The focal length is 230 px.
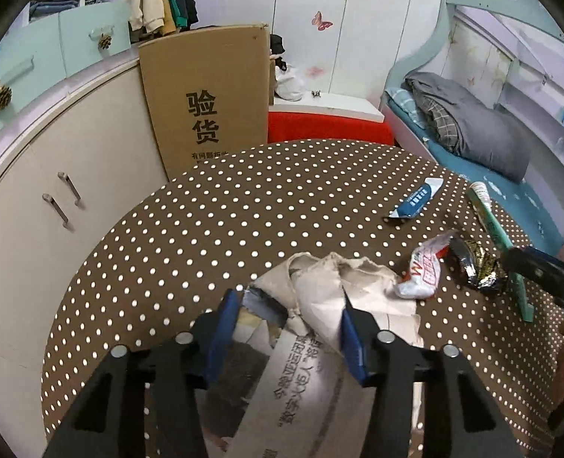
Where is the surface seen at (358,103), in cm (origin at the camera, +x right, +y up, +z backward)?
(47.7, 78.5, -122.3)

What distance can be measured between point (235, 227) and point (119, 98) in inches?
28.46

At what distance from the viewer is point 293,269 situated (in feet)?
0.35

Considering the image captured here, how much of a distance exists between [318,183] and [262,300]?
12.1 centimetres

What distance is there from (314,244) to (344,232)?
0.03 m

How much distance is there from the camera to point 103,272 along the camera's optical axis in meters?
0.13

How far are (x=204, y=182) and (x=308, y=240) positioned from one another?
104mm

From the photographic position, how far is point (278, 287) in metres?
0.10

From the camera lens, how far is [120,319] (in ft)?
0.36

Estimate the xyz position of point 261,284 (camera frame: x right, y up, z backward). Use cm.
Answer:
(-1.0, -2.7, -11.0)

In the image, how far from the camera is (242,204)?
0.578 feet

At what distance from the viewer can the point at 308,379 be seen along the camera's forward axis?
0.09 m

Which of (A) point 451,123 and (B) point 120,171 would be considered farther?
(A) point 451,123

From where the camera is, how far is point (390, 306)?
0.390 feet

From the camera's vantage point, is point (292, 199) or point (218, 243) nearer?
point (218, 243)

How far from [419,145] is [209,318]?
1267 millimetres

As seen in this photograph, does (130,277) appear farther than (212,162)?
No

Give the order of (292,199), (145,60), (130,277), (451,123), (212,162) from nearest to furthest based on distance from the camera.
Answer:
(130,277) < (292,199) < (212,162) < (145,60) < (451,123)

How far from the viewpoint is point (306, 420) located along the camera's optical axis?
75 mm

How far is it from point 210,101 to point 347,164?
68.9 centimetres

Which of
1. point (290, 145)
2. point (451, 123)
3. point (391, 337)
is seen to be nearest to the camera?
point (391, 337)

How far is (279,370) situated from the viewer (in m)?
0.09

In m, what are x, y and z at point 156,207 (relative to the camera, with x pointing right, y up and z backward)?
(-0.104, 0.018, -0.170)
